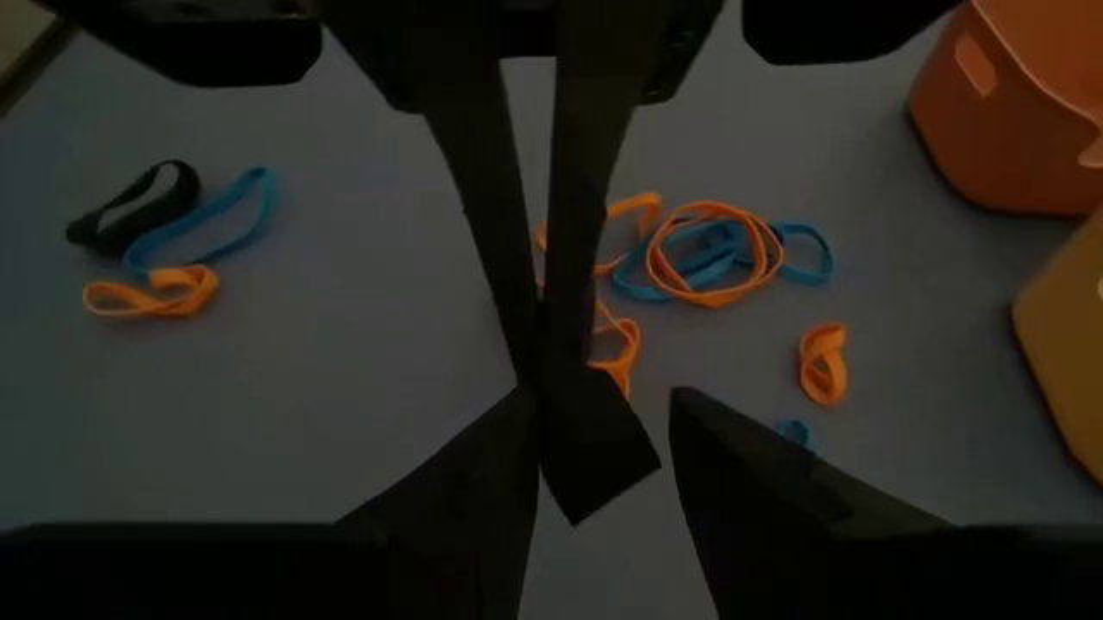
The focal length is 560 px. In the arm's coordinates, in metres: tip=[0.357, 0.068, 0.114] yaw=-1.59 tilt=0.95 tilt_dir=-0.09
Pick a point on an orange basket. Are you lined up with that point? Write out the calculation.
Orange basket: at (1009, 83)
Spot straight below the gripper: (610, 407)
Offset right in the picture ≈ 0.241 m
Offset up in the picture ≈ 0.225 m
Picture right, in the arm's axes = (cos(yaw), sin(yaw)) = (cos(-1.59), sin(-1.59)) = (-0.019, -1.000)
Picture up, in the arm's axes = (-sin(yaw), cos(yaw)) = (1.000, -0.019)
Move = offset right × picture right + offset up × picture up = 0.241 × (-0.019, -1.000) + 0.225 × (1.000, -0.019) = (0.220, -0.245) m
Goal = tip + move = (0.357, 0.068) + (0.220, -0.245) = (0.577, -0.177) m
Length of the move = √(0.220² + (-0.245)²) = 0.329 m
Lined up (within 0.02 m)? 0.329 ≥ 0.02, so no
